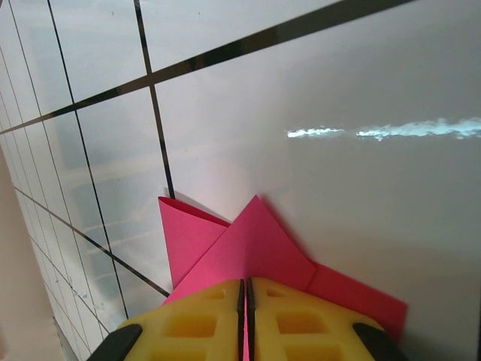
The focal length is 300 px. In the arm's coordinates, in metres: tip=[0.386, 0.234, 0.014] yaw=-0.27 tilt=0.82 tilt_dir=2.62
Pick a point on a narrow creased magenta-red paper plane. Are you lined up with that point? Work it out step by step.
Narrow creased magenta-red paper plane: at (211, 251)
Spot straight below the gripper: (254, 288)
Error right in the picture: about -0.016 m
Error up in the picture: about 0.008 m
Picture right, in the arm's axes = (cos(yaw), sin(yaw)) = (cos(-0.27), sin(-0.27)) = (0.964, -0.267)
Picture up, in the arm's axes = (-sin(yaw), cos(yaw)) = (0.267, 0.964)
Move = error right * picture right + error up * picture up = -0.016 * (0.964, -0.267) + 0.008 * (0.267, 0.964) = (-0.013, 0.012) m
New position = tip + move = (0.386, 0.234) + (-0.013, 0.012) = (0.373, 0.246) m
Length of the move = sqrt((-0.013)^2 + 0.012^2) = 0.018 m
Lined up (within 0.02 m)? 0.018 < 0.02, so yes
